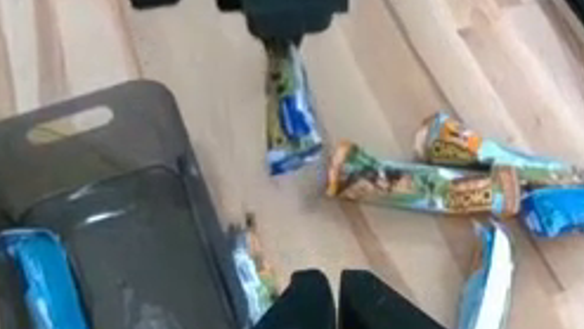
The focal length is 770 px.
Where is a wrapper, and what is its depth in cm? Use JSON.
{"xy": [386, 183], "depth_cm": 51.9}
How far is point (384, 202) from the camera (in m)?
0.525
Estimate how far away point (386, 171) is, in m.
0.524
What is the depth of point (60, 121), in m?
0.500
